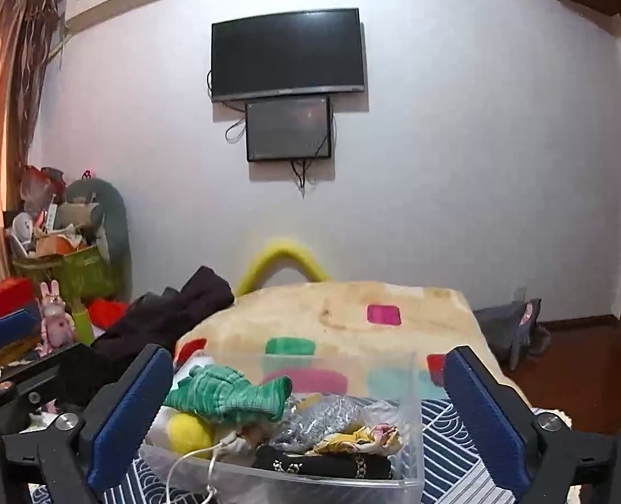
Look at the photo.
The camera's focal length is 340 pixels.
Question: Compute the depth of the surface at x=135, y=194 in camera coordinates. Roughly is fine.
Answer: 169 centimeters

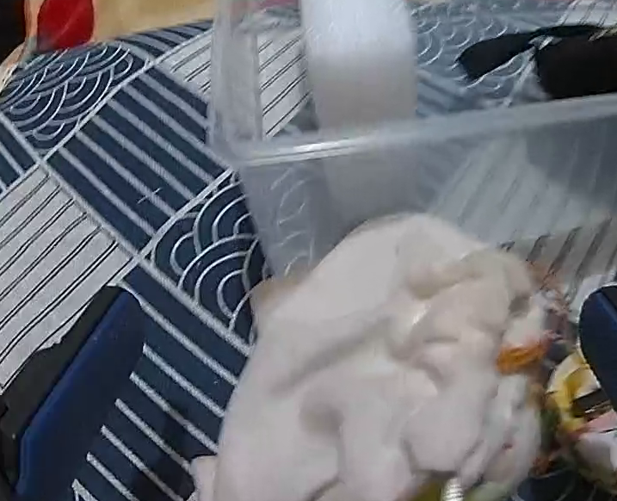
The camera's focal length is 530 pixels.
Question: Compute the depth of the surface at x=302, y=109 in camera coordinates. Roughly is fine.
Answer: 22 centimeters

